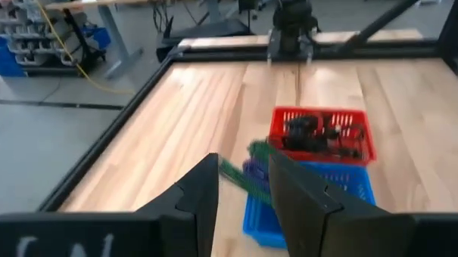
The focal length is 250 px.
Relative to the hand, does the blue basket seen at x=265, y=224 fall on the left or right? Right.
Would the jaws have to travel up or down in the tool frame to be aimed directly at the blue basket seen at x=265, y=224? Down.
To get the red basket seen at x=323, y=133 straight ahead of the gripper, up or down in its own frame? Down.
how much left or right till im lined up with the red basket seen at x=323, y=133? 14.9 cm to the right.
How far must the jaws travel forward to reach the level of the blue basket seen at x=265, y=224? 18.1 cm.
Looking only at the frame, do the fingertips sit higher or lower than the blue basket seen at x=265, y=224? Higher.
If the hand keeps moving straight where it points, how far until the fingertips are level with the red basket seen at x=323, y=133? 26.4 cm.
